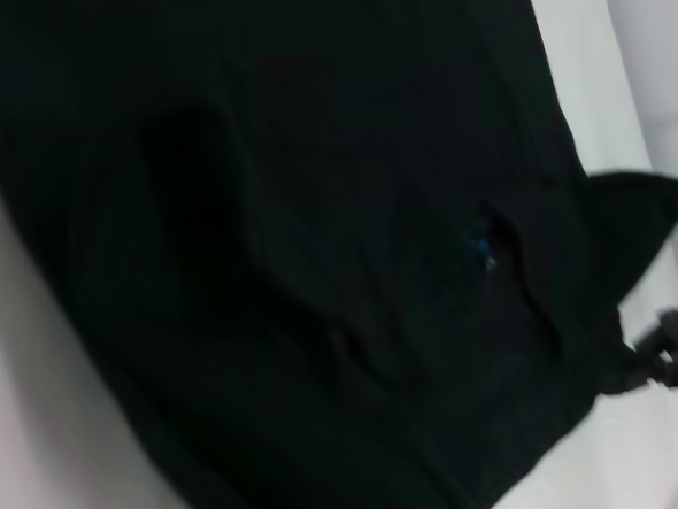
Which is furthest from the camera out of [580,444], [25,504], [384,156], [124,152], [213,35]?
[580,444]

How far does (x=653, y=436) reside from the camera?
1.937ft

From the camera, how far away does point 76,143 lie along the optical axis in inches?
7.35

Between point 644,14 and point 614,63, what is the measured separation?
0.356 feet

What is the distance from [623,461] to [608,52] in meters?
0.523

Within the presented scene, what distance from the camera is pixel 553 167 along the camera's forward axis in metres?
0.525

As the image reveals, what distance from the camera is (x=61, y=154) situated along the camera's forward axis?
7.21 inches

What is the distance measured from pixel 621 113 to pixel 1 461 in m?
0.804

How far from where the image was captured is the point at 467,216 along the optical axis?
14.88 inches

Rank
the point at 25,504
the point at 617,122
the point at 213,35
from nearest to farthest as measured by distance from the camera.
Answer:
the point at 25,504, the point at 213,35, the point at 617,122

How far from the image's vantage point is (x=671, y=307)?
0.790 meters

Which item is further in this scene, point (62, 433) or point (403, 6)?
point (403, 6)

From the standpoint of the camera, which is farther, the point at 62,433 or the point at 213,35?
the point at 213,35

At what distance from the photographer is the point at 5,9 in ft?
0.584

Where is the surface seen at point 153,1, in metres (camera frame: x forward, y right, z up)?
(0.222, -0.058, 0.080)

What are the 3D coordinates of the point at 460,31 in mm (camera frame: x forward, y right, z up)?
(438, 75, 138)

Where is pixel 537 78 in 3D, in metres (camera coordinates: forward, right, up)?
(0.551, 0.153, 0.136)

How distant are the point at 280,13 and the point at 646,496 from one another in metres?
0.452

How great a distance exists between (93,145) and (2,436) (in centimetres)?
7.9

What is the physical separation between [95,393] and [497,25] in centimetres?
41.6

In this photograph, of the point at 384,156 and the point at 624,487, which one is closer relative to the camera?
the point at 384,156

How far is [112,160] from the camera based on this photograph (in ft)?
0.635

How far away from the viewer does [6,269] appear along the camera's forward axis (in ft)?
0.540
